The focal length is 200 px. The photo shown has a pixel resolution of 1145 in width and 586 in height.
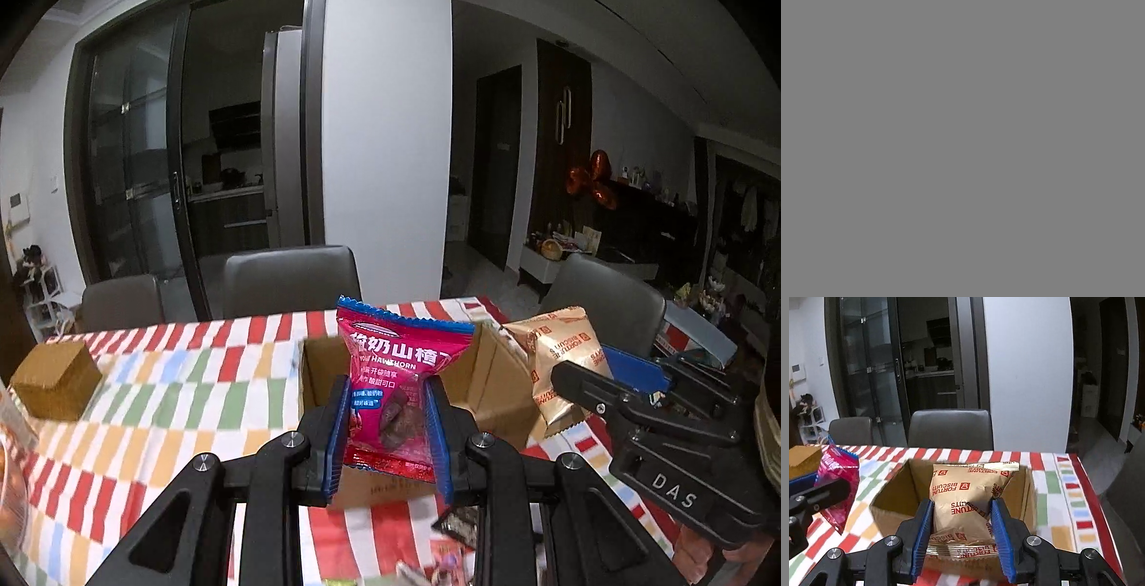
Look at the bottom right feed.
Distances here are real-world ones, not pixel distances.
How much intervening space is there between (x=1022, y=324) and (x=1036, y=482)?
1.08 m

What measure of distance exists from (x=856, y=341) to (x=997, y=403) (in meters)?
1.46

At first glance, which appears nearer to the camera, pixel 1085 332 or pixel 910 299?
pixel 1085 332

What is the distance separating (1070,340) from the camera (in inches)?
42.22

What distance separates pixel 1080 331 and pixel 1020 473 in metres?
3.92

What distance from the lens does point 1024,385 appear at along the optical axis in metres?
1.29

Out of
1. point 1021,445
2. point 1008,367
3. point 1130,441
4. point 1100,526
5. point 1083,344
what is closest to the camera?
point 1100,526

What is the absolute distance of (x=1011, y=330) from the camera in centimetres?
114.5

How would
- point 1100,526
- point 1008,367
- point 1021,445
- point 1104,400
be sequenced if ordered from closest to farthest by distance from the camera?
point 1100,526, point 1008,367, point 1021,445, point 1104,400

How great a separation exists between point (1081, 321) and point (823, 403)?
4283 millimetres

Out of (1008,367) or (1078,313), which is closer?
(1008,367)

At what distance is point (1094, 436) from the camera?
94.13 inches

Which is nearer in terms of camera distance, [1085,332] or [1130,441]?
[1130,441]

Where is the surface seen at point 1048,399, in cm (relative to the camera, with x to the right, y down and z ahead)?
(56.8, -29.8, 129.0)

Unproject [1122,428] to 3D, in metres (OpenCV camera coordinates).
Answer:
(2.104, -0.209, 2.085)

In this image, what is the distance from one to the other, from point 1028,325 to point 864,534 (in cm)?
137.8

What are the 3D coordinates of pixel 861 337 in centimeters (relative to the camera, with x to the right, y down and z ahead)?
(-97.8, -99.9, 149.1)

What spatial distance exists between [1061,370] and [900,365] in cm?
125.3

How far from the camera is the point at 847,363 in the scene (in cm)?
164.1

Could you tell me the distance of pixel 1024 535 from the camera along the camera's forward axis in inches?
3.12

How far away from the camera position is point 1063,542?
32.6cm

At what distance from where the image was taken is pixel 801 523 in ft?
0.23

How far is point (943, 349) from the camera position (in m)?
3.42
